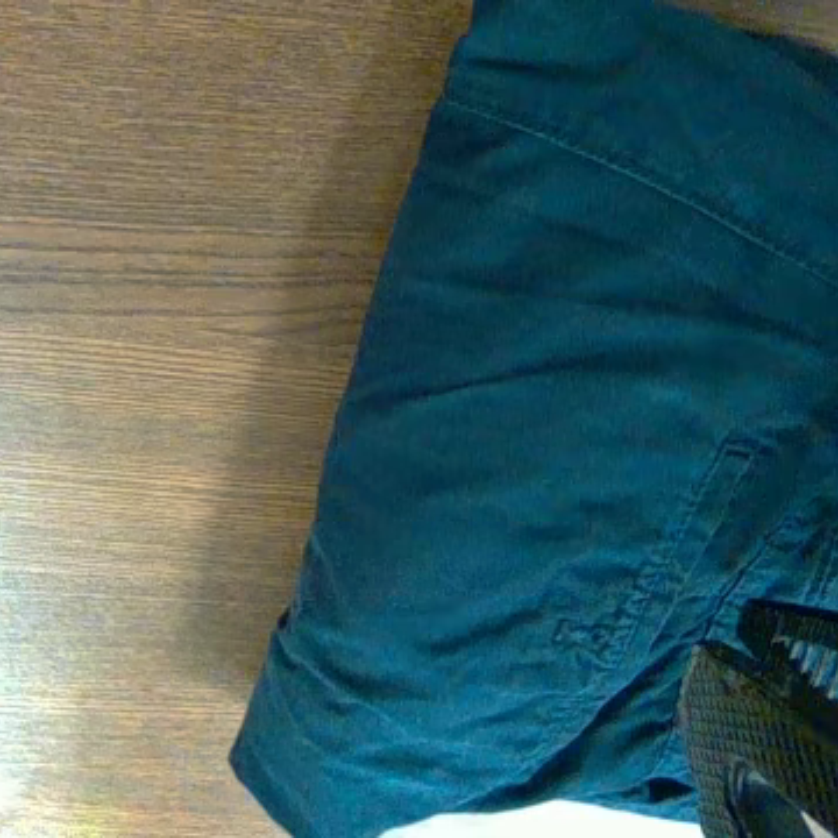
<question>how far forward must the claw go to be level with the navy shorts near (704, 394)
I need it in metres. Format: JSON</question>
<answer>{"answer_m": 0.162}</answer>
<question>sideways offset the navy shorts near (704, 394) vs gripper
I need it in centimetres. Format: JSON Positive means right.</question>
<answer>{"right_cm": 13.0}</answer>
